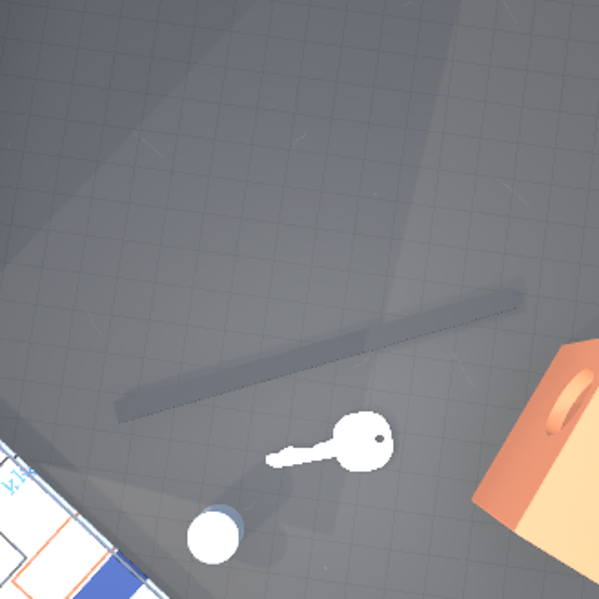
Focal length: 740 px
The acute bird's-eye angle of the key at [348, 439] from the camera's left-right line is 10 deg.
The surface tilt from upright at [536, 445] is 0 deg.
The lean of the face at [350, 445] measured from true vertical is 90 deg.
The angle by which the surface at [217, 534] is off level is 0 deg.
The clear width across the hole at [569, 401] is 3 centimeters.
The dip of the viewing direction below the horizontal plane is 83 deg.
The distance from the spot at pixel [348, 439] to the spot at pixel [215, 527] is 6 centimeters.
